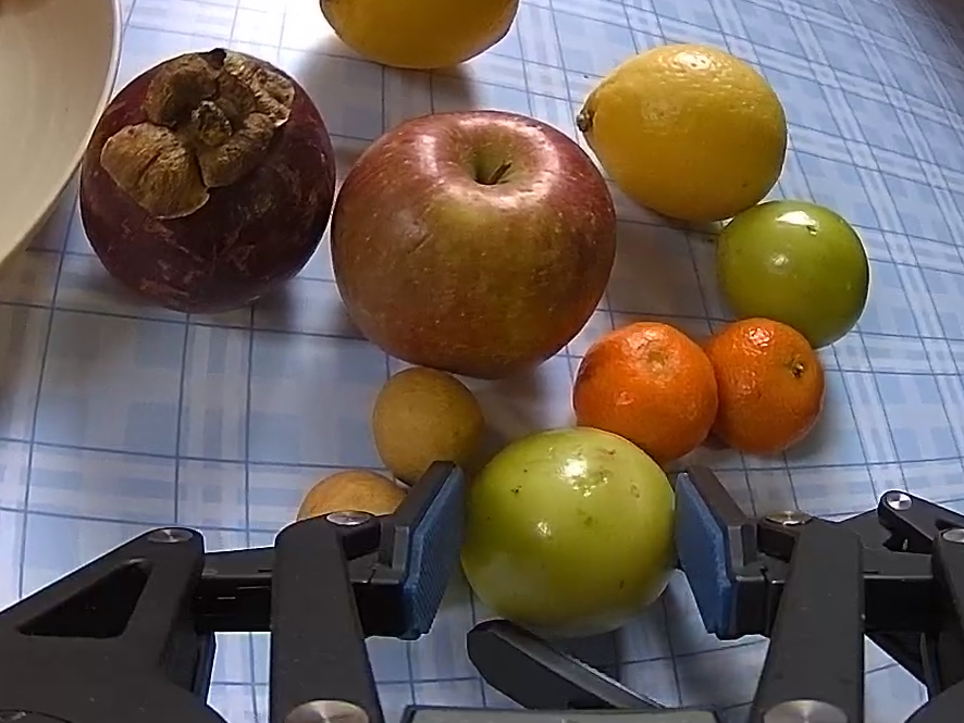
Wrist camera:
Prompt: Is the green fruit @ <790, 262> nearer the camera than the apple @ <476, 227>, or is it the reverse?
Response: apple

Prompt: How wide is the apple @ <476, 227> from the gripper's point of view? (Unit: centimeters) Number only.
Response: 6.0

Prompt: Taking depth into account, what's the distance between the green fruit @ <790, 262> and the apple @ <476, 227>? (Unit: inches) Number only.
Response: 4.1

